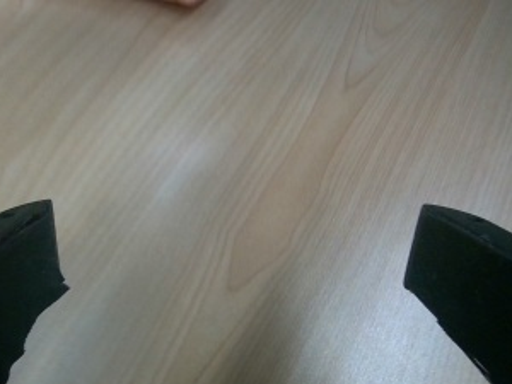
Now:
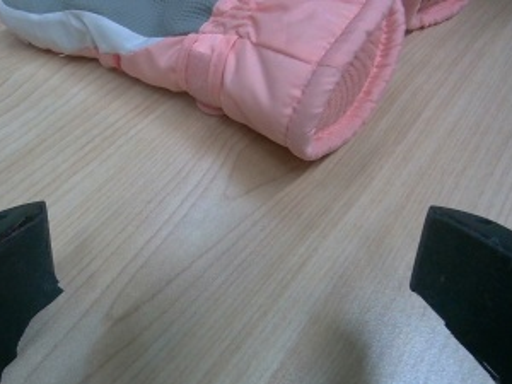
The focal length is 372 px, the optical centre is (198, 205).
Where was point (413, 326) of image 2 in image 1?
out of view
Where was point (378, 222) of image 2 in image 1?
[360, 295]
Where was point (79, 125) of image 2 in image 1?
[84, 224]
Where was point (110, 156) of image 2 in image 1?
[120, 256]
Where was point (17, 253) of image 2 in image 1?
on the gripper
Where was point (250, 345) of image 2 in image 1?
out of view
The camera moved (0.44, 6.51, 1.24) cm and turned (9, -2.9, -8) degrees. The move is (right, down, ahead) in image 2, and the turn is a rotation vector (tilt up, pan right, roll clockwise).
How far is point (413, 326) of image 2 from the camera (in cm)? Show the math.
In image 1: out of view, so can't triangulate
Estimated depth ≈ 11.0 cm
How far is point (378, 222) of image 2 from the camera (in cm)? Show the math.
In image 1: (360, 295)
Lens distortion: small
Corrected for the turn = (360, 295) rotated by (-9, 2.9, 8) degrees = (374, 388)
Parallax in y = 388 - 222 = 166 px
Pixels from centre = 388 - 205 = 183 px
Depth = (focal length × move down - pixels from centre × move ahead) / parallax = (372 × 6.51 - 183 × 1.24) / 166 = (2421.72 - 226.92) / 166 = 2194.8 / 166 = 13.2 cm
